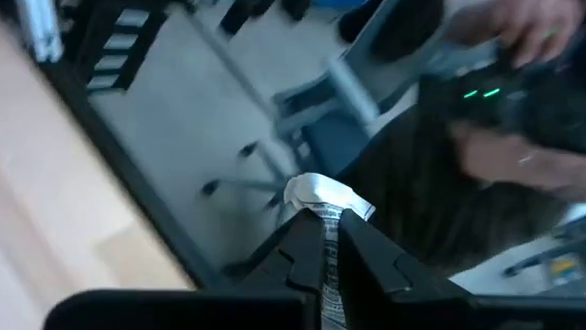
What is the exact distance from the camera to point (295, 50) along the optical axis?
2752mm

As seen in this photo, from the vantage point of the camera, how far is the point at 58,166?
27.1 cm

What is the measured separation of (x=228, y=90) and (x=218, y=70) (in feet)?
0.484

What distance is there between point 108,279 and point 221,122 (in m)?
1.389

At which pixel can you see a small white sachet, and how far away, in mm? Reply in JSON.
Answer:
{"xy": [323, 196], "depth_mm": 101}

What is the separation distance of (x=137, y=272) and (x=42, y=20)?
0.858ft

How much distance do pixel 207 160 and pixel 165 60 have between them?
1.901ft

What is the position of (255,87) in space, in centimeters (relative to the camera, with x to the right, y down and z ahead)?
(-22.6, -46.5, 200.1)

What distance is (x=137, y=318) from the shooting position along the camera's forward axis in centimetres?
3.5

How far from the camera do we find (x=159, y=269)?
0.280 metres

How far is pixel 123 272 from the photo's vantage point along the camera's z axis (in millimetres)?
259

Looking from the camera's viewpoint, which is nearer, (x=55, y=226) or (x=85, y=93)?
(x=55, y=226)

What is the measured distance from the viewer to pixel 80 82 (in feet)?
1.089

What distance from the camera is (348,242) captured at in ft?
0.257

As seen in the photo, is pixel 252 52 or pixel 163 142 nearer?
pixel 163 142

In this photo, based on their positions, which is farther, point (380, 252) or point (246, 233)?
point (246, 233)

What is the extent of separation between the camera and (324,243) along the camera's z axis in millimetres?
81

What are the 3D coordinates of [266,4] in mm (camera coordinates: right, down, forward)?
(-35, -215, 445)
